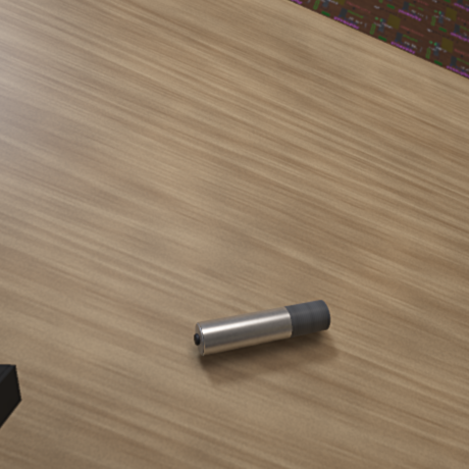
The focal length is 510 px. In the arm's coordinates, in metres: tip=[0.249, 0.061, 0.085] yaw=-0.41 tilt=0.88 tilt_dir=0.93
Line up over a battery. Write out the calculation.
Battery: pixel (261, 326)
Spot straight below the gripper: (203, 438)
Offset right in the image ≈ 0.016 m
Offset up in the image ≈ 0.032 m
Image right, in the arm's axes = (cos(yaw), sin(yaw)) = (cos(-0.41), sin(-0.41)) = (0.917, -0.399)
Image up, in the arm's axes = (-sin(yaw), cos(yaw)) = (0.399, 0.917)
Move = offset right × image right + offset up × image up = 0.016 × (0.917, -0.399) + 0.032 × (0.399, 0.917) = (0.027, 0.023) m
Goal = tip + move = (0.249, 0.061) + (0.027, 0.023) = (0.276, 0.084) m
Length of the move = √(0.027² + 0.023²) = 0.035 m
Already lined up (within 0.02 m)? 0.035 ≥ 0.02, so no
